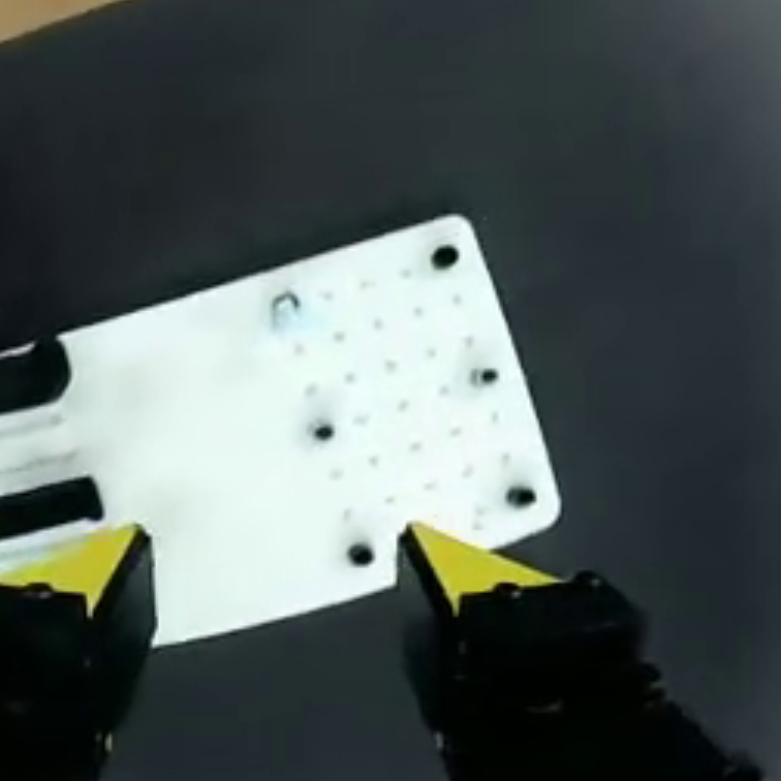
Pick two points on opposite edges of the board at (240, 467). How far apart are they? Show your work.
Actual size ≈ 16.1 cm
Endpoints: (187, 294), (287, 617)
Apparent size = √((287 - 187)² + (617 - 294)²) = 338 px
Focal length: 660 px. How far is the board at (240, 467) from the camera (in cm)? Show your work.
Depth = focal length × actual size / apparent size = 660 × 16.1 / 338 = 31.4 cm
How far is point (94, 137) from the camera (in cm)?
33.8
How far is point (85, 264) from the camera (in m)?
0.324
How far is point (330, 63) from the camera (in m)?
0.343
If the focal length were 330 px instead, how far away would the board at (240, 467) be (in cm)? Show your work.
Depth = focal length × actual size / apparent size = 330 × 16.1 / 338 = 15.7 cm
